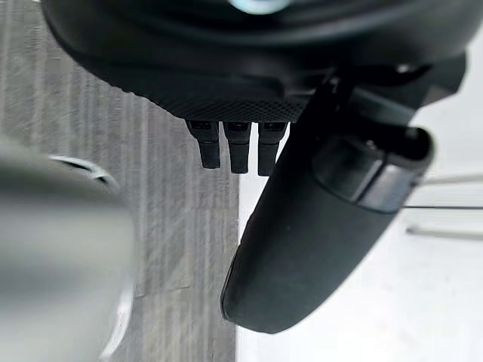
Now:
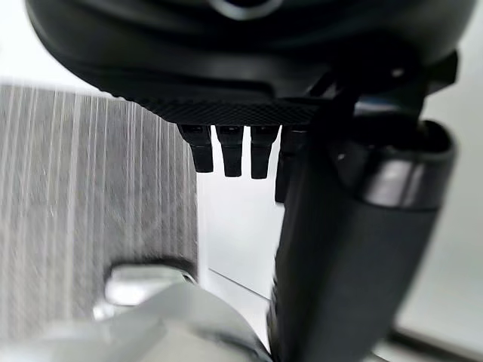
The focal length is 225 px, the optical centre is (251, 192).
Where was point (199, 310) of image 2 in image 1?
hidden
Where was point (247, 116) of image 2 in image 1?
on the gripper
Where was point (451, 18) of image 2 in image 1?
on the gripper
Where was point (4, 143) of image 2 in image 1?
[80, 75]
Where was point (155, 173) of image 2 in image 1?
hidden
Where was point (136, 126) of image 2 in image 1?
hidden
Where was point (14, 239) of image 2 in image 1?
[96, 168]
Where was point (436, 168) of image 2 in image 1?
on the gripper
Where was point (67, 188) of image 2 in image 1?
[140, 127]
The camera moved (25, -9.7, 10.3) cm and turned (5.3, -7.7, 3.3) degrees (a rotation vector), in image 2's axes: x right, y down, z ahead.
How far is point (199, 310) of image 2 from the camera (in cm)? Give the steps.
Same point in image 1: hidden, so can't triangulate
Depth ≈ 20.5 cm
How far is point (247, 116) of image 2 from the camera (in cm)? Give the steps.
Same point in image 1: it moves with the camera, so can't triangulate
Depth ≈ 7.0 cm
